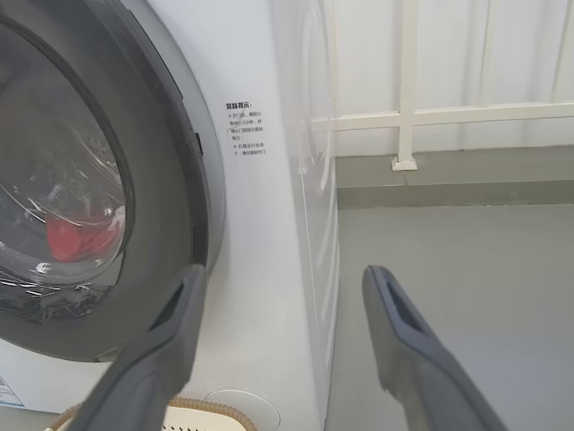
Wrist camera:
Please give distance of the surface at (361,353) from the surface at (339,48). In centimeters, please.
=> 74.1 centimeters
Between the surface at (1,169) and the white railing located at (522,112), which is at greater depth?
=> The white railing located at (522,112)
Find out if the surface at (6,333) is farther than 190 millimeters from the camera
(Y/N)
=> Y
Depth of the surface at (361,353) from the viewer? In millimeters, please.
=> 683 millimeters
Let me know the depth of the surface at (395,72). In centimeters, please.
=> 101.7 centimeters
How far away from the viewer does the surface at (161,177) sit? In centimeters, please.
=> 31.6 centimeters
